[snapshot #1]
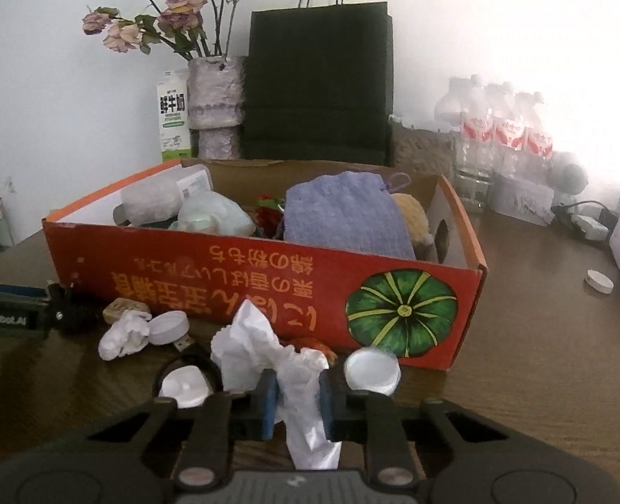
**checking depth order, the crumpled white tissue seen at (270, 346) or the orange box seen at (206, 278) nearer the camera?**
the crumpled white tissue

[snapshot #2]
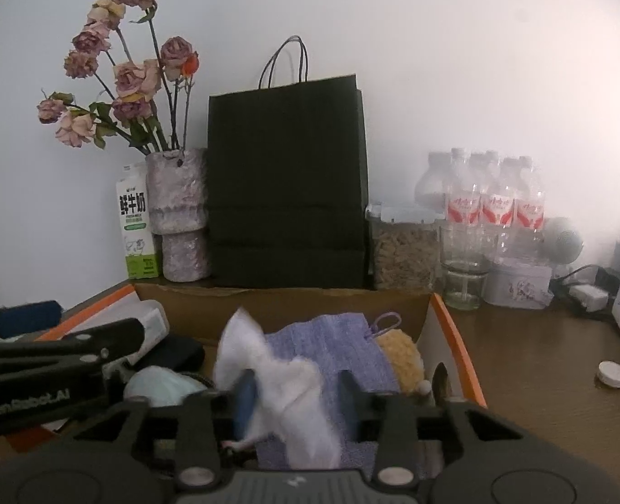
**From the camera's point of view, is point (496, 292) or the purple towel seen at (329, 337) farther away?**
point (496, 292)

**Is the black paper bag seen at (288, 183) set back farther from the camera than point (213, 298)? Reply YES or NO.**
YES

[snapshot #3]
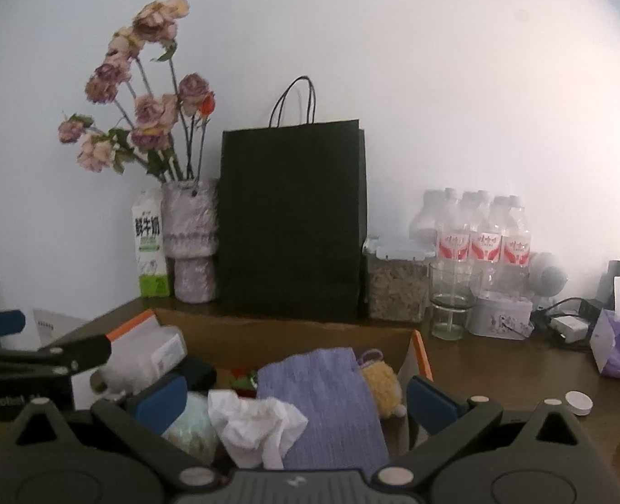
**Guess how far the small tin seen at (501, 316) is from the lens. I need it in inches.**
roughly 18.6 inches

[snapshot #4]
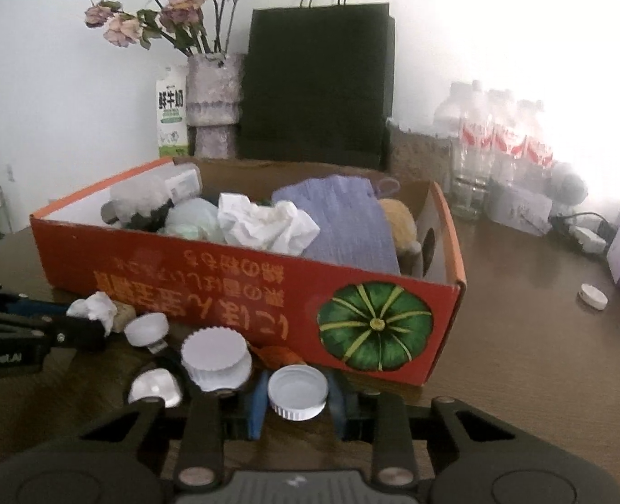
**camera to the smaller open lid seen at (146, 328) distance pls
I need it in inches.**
roughly 7.5 inches

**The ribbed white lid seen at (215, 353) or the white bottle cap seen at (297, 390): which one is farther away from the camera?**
the ribbed white lid

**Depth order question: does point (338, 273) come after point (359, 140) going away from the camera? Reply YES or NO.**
NO

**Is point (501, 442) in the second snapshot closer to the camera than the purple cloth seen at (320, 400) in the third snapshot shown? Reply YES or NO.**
YES

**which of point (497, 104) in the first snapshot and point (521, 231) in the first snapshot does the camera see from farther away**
point (497, 104) in the first snapshot

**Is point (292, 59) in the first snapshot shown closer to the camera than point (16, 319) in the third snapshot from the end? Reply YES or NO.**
NO

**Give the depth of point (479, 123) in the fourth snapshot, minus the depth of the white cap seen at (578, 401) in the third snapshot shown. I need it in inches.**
9.4 inches

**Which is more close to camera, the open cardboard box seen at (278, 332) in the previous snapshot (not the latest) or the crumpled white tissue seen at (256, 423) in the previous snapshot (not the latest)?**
the crumpled white tissue

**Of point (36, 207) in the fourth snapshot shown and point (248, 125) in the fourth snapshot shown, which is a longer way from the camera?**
point (36, 207) in the fourth snapshot shown

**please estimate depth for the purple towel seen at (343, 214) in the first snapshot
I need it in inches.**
roughly 10.6 inches

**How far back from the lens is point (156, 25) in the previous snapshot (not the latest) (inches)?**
roughly 14.3 inches

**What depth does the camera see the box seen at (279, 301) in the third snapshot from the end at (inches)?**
roughly 12.8 inches

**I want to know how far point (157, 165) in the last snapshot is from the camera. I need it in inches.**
roughly 15.3 inches

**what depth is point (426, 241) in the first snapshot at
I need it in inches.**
roughly 11.7 inches

